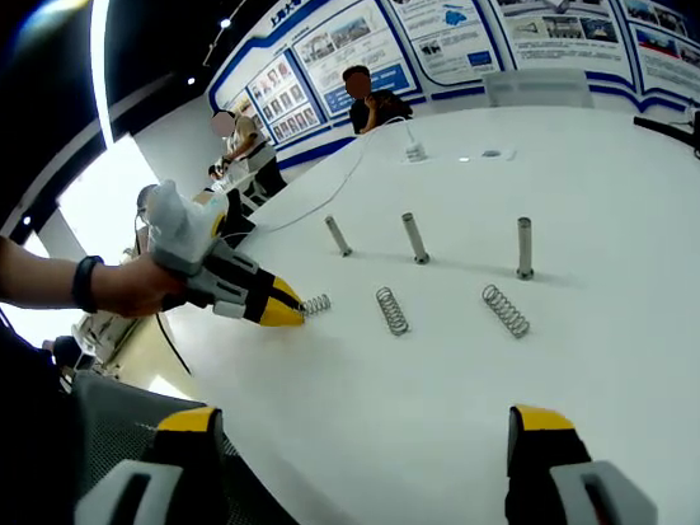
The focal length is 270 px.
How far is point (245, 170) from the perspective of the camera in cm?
227.3

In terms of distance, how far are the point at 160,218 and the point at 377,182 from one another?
440 millimetres

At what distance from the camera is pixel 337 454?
15.8cm

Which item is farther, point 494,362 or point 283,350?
point 283,350

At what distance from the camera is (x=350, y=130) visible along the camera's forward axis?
2.706 metres

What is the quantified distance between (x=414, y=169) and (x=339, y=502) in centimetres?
54.5

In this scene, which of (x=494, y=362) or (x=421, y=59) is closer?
(x=494, y=362)

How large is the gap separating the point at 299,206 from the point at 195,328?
0.372m

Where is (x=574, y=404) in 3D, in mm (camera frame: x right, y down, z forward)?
(143, 88, 107)

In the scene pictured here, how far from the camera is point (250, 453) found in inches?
7.17

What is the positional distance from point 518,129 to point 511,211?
425 mm

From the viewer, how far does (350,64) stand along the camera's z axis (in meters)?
2.083

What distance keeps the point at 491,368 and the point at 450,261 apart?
0.131 m

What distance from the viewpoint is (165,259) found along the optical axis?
20.8 cm

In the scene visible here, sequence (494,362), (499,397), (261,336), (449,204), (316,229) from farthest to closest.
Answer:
(316,229) → (449,204) → (261,336) → (494,362) → (499,397)

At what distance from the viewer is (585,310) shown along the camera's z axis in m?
0.149

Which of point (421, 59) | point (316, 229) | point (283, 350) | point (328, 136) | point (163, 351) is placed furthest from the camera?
point (328, 136)

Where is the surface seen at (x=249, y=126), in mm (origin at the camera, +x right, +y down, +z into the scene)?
(-924, -1254, 2103)

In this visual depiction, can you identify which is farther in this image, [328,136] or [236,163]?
[328,136]

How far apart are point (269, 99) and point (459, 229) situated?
12.037ft

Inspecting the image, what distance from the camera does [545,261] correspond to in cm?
20.6

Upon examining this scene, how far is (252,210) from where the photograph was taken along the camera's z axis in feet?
7.175

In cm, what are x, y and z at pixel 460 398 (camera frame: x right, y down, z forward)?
(7.5, 9.2, 15.4)
